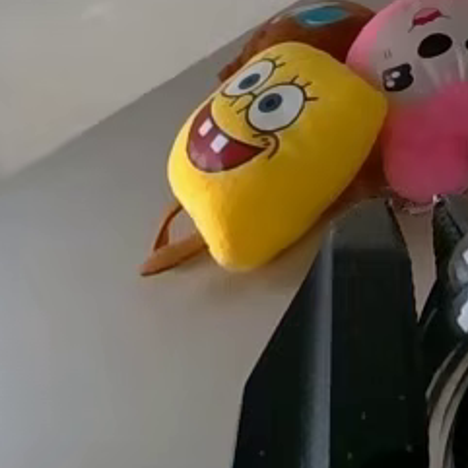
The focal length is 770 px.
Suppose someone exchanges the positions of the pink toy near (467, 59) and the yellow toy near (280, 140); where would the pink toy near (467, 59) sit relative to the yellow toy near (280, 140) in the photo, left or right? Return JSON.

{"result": "left"}

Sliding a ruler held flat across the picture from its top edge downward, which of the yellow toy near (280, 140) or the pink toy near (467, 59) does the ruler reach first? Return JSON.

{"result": "the pink toy"}

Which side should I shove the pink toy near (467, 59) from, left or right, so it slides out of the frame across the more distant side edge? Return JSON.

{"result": "right"}

